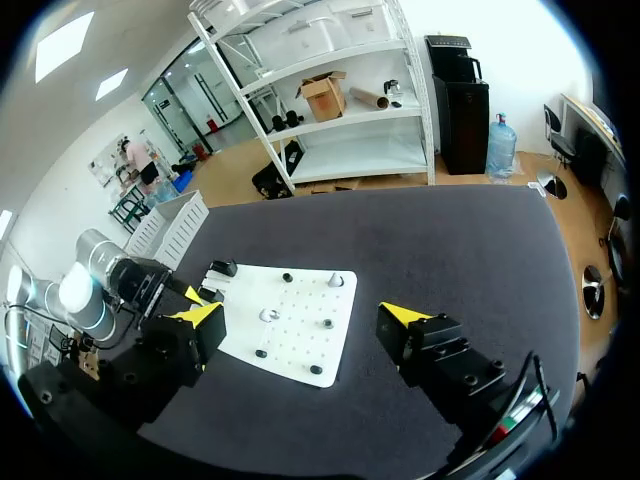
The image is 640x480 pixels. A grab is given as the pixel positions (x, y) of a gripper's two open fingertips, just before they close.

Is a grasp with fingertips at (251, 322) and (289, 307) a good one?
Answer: Yes

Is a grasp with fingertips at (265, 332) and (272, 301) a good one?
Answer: Yes

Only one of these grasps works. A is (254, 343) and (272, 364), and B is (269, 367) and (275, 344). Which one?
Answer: A

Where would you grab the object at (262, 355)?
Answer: [[262, 365], [264, 343]]

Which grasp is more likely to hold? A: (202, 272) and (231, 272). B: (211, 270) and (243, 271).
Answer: B

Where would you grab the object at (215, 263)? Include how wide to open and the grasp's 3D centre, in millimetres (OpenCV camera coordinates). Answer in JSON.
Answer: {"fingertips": [[221, 280], [227, 260]], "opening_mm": 45, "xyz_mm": [-158, 71, 377]}

